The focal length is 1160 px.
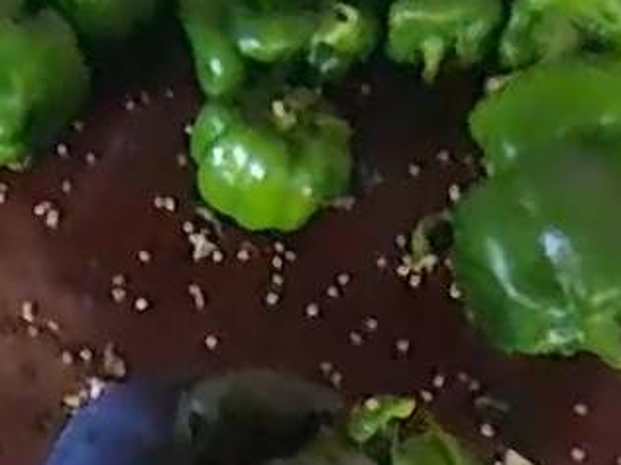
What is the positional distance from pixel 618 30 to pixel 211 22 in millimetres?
176

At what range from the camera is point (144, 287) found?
0.50 m

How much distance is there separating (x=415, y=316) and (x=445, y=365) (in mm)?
25

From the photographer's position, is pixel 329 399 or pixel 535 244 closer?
pixel 329 399

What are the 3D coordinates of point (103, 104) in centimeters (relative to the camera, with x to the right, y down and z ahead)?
(-9.6, -6.0, 53.7)

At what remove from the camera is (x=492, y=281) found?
0.47m

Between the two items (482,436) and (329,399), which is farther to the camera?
(482,436)

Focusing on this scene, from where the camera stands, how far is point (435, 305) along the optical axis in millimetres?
516

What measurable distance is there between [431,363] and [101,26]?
8.21 inches

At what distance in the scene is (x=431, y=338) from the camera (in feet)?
1.66

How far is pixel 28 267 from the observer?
50.4 cm

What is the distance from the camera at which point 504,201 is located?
0.47 meters

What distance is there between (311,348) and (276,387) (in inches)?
3.76

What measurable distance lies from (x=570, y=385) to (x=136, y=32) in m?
0.24

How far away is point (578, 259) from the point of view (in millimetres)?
457

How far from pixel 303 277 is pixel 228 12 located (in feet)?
0.41

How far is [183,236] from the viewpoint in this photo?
0.52 metres

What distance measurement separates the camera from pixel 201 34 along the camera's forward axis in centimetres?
54.0

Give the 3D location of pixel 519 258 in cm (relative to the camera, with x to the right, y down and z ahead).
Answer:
(7.6, 1.0, 46.3)

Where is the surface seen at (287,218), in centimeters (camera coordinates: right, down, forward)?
(-1.1, -0.6, 50.5)
